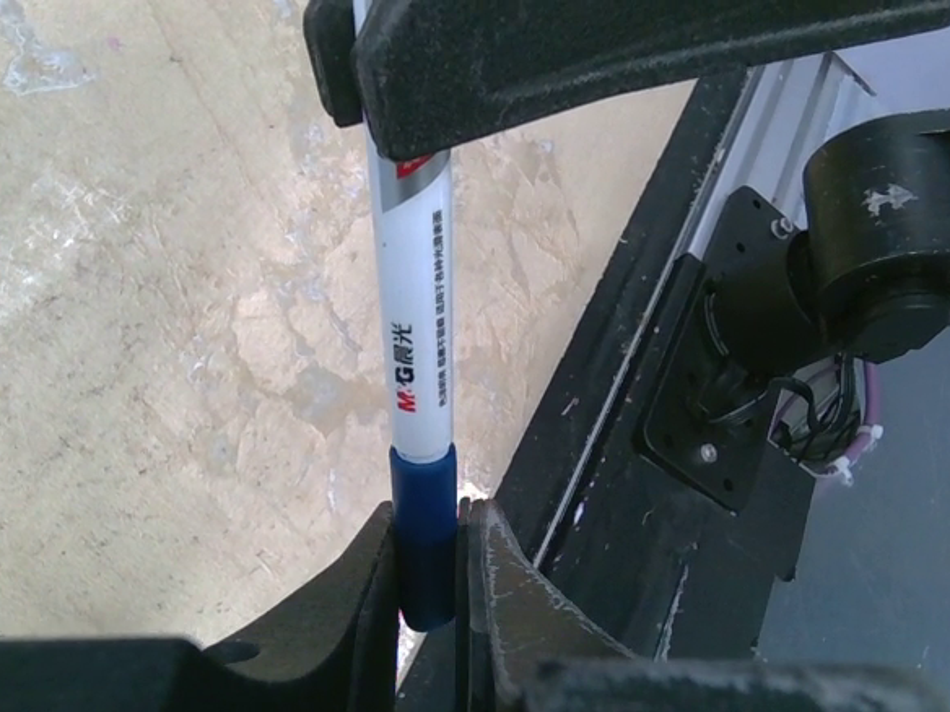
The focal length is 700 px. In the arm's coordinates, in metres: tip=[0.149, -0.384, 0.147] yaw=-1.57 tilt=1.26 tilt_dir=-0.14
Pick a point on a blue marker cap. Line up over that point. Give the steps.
Blue marker cap: pixel (425, 480)
Where the gripper would land: (316, 583)
Error right in the image ≈ -0.016 m (measured parallel to the ground, though from here the point appears right of the landing spot)
Error up in the image ≈ -0.003 m
Image right, in the arm's axes = (cos(yaw), sin(yaw)) = (cos(-1.57), sin(-1.57)) = (0.001, -1.000)
Image up, in the arm's axes = (-sin(yaw), cos(yaw)) = (1.000, 0.001)
Move = error right × image right + error up × image up = -0.016 × (0.001, -1.000) + (-0.003) × (1.000, 0.001) = (-0.003, 0.016) m
New position = tip + move = (0.149, -0.384) + (-0.003, 0.016) = (0.146, -0.368) m
Length of the move = √((-0.003)² + 0.016²) = 0.016 m
Lined up before the move (within 0.02 m)? 0.016 < 0.02, so yes
